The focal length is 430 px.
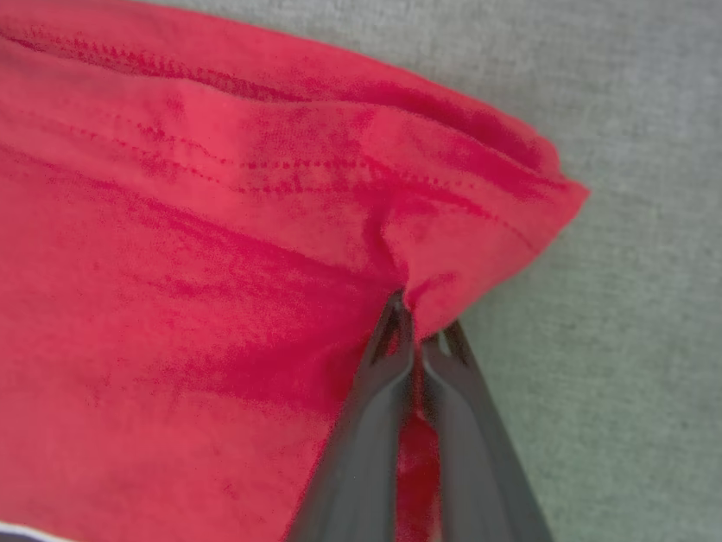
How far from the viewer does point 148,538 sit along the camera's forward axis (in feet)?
0.373

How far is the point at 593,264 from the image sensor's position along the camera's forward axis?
0.088 meters

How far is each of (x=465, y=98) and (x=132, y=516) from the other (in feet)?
0.435

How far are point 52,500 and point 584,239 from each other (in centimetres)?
15.1

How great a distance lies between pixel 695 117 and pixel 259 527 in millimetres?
142

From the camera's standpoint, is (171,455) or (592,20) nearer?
(592,20)

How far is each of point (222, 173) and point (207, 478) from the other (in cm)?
7.5

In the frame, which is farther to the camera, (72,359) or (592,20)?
(72,359)

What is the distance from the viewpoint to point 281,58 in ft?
0.311

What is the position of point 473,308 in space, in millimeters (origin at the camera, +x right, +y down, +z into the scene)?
(25, 8, 92)

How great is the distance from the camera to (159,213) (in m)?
0.103

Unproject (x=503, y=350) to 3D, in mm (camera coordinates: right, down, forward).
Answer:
(32, 18, 93)

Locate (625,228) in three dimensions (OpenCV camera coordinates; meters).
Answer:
(0.058, -0.009, 0.086)

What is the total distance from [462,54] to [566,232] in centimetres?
4.4

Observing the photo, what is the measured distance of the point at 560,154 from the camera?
8.6 cm

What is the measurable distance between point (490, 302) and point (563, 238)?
2.1 centimetres

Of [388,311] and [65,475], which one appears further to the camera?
[65,475]

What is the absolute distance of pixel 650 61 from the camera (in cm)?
8.2

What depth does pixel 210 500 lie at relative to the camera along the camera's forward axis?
110 millimetres

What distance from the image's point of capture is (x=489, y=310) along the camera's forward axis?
9.2 centimetres

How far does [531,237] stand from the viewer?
8.9cm
